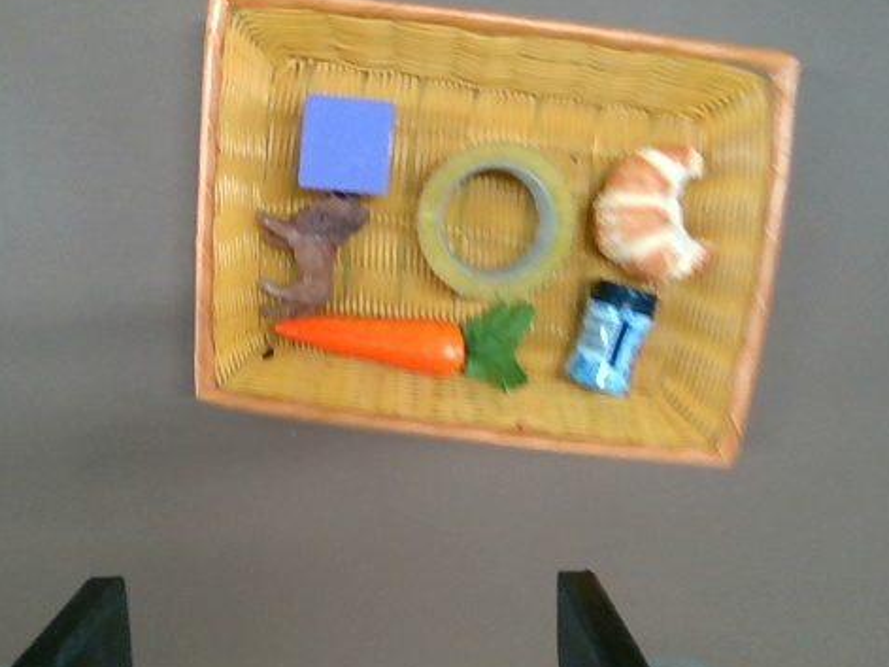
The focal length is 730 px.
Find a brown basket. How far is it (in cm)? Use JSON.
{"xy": [580, 93], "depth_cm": 53.1}
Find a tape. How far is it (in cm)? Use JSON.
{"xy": [512, 282], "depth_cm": 53.8}
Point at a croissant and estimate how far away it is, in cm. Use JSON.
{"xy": [642, 235], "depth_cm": 51.0}
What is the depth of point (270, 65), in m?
0.523
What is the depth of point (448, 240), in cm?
55.3
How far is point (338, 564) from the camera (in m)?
0.603
